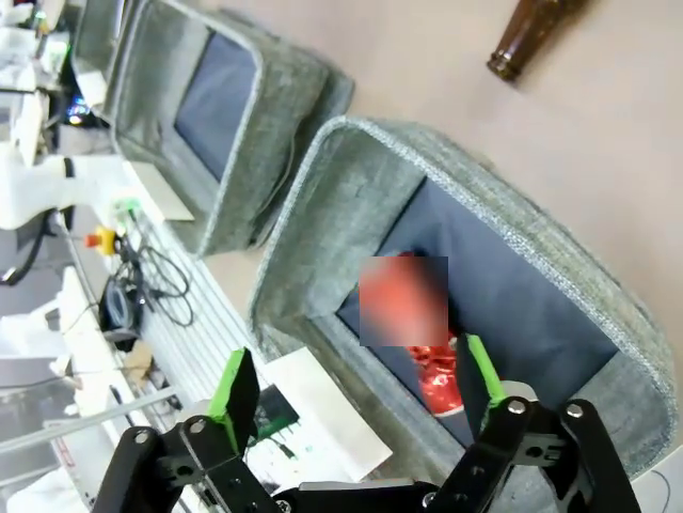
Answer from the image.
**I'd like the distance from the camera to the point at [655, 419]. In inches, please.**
6.4 in

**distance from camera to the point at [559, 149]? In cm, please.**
25.2 cm

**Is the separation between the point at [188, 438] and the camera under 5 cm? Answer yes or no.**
No

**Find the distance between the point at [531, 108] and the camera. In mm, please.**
259 mm

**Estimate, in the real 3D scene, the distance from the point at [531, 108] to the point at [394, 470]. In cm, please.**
32.0 cm

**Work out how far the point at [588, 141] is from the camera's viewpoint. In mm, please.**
238 mm

